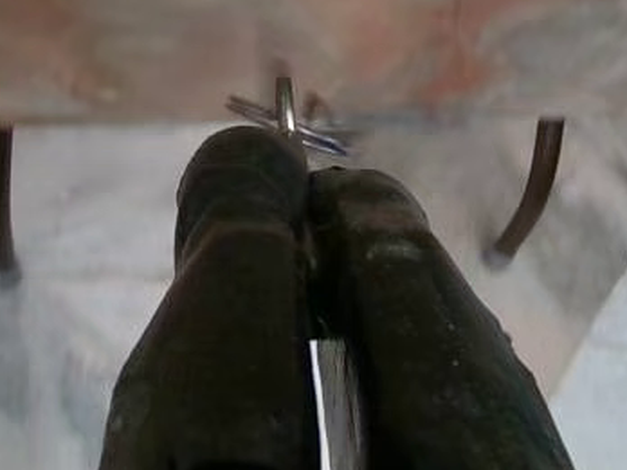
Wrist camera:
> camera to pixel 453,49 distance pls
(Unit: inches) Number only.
16.8
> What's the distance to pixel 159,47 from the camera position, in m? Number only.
0.372
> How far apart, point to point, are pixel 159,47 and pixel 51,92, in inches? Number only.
3.1
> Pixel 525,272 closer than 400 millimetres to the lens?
no
